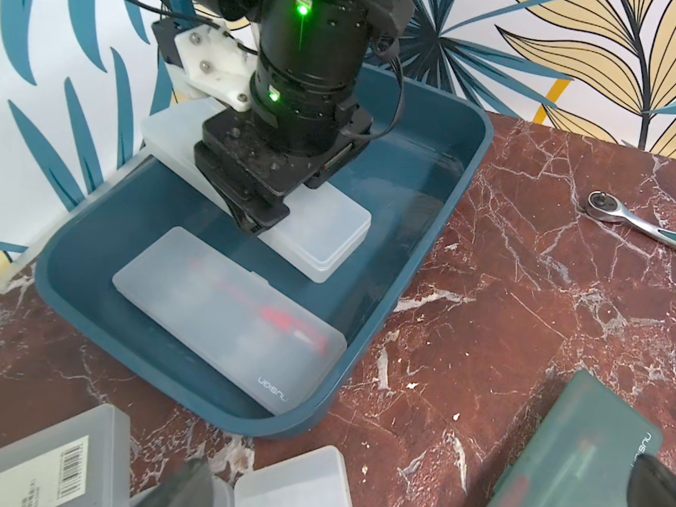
Operator: Compare the depth of the surface at (175, 385) and the surface at (431, 72). Which is farther?
Robot: surface at (431, 72)
Operator: How far is the surface at (332, 457) from me, looking through this camera? (in centimetres)
Robot: 29.0
Operator: The surface at (206, 71) — depth? (in centimetres)
Robot: 30.4
Operator: Distance of the surface at (546, 34) from the lens? (in centimetres)
Robot: 47.9
Operator: please estimate depth for the surface at (451, 336)
(in centimetres)
Robot: 35.3
